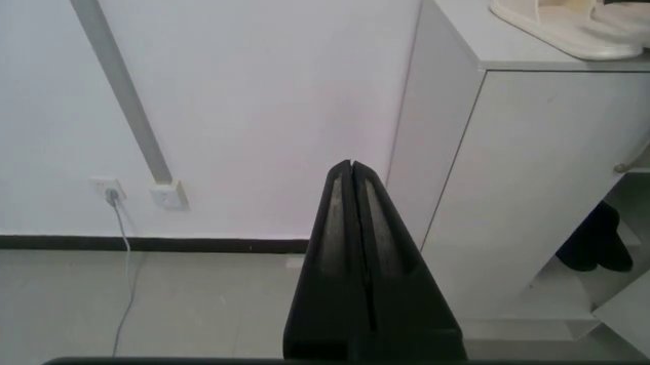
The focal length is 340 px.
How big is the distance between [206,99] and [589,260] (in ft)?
2.725

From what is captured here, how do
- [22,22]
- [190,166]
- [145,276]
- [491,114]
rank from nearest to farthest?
[491,114] < [22,22] < [190,166] < [145,276]

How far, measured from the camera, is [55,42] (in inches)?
24.43

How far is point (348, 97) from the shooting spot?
0.691 metres

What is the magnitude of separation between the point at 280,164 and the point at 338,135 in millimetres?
160

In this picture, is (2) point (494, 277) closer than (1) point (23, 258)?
Yes

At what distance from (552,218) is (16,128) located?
42.50 inches

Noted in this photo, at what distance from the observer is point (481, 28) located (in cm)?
40.8

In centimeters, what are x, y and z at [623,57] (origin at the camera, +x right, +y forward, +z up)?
(29.7, 33.8, 12.4)

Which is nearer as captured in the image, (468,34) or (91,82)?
(468,34)

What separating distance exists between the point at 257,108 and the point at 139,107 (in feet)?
0.806

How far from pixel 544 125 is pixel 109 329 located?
108.4cm

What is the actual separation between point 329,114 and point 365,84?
9.8 cm

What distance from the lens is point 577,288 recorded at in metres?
0.856

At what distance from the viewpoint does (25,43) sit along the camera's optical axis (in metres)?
0.623

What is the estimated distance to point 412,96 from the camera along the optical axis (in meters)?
0.615

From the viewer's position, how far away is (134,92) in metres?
0.685

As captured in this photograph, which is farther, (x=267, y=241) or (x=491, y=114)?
(x=267, y=241)

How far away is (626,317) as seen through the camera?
2.441ft

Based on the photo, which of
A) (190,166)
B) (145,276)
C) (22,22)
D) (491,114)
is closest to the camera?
(491,114)

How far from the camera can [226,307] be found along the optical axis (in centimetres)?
94.4

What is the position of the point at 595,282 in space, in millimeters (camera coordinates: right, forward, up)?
(655, 816, -243)

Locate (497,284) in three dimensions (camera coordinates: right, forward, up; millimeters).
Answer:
(345, 674, -204)
